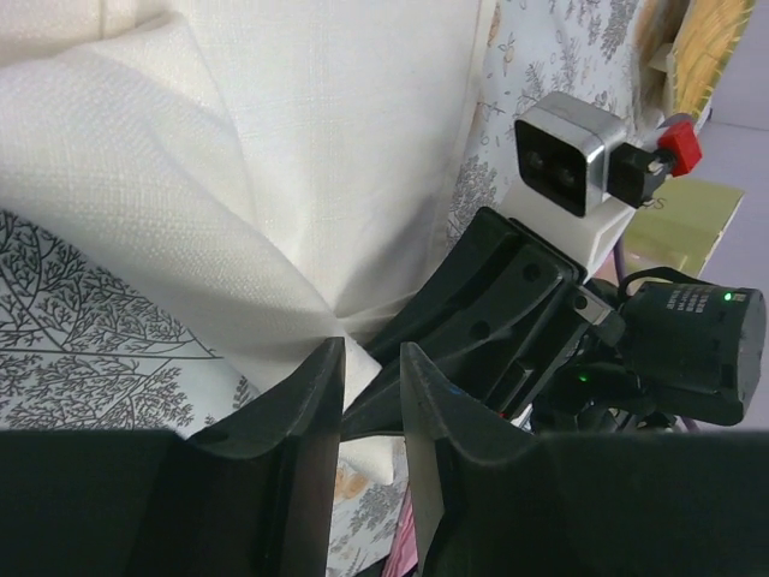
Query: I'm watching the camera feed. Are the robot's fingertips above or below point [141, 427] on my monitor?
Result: Above.
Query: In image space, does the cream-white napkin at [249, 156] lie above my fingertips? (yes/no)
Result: Yes.
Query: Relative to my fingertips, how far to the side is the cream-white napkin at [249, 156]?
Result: 1.5 inches to the left.
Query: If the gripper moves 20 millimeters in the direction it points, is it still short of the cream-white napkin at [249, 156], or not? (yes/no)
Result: Yes.
